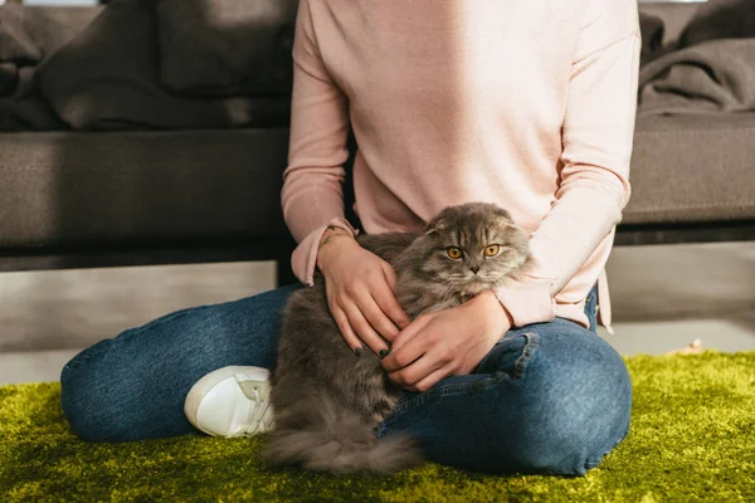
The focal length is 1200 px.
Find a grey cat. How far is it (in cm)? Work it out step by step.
Pixel: (357, 386)
Edge pixels: (277, 464), (491, 205)
Span in the image = sqrt((491 - 277)^2 + (464 - 205)^2) = 336 px
Actual span: about 44.2 cm
Distance = focal length * actual span / span in the image = 1200 * 44.2 / 336 = 157.9 cm
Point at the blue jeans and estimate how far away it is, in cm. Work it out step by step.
Pixel: (453, 421)
Edge pixels: (66, 366), (629, 406)
Span in the image = sqrt((629 - 66)^2 + (406 - 366)^2) = 564 px
Actual span: about 71.9 cm
Distance = focal length * actual span / span in the image = 1200 * 71.9 / 564 = 153.0 cm
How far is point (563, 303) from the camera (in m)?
1.67
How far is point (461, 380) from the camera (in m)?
1.51
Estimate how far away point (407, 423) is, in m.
1.56
